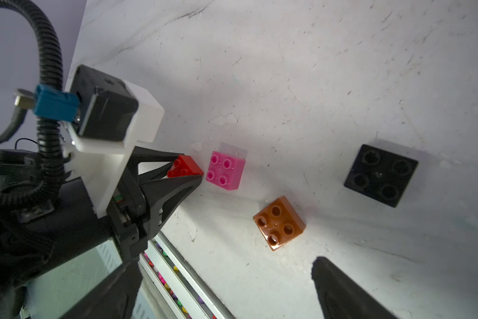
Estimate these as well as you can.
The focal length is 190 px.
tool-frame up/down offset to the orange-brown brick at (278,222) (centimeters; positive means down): +2.6
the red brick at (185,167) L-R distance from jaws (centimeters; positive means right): -4.6
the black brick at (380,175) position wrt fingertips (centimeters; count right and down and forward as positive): +10.5, -2.4, +4.7
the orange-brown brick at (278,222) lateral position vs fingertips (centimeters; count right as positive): +4.7
